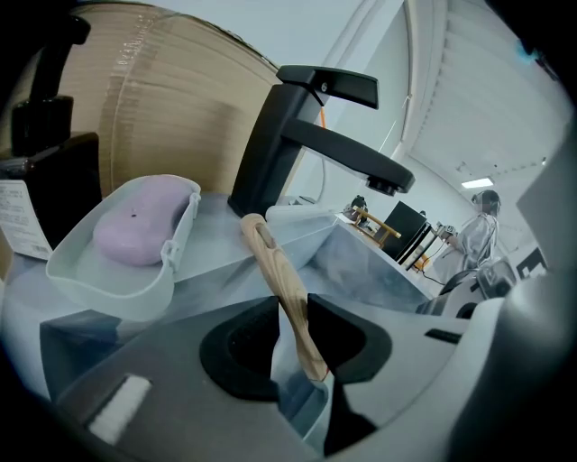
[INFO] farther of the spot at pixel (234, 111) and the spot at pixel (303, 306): The spot at pixel (234, 111).
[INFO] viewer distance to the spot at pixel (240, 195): 15 centimetres.
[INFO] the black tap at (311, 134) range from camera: 9 centimetres.
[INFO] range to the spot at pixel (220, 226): 13 centimetres.
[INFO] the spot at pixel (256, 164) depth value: 13 centimetres.
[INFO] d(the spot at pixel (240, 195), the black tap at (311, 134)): 10 centimetres.
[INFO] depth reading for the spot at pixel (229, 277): 11 centimetres.
